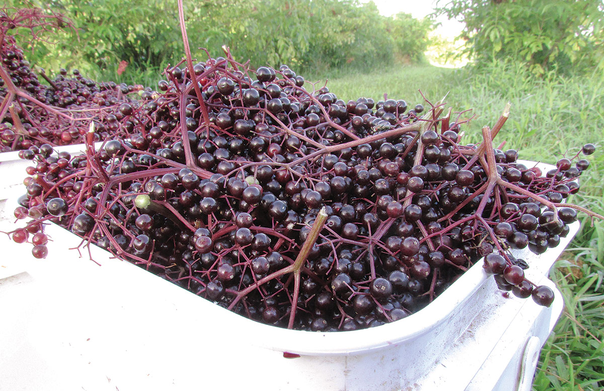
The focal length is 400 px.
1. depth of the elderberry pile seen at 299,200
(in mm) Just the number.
158
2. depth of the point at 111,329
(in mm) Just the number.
172
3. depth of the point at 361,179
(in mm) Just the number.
165
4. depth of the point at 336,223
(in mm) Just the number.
158
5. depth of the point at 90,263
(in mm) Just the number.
167
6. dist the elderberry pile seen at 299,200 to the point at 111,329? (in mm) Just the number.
99
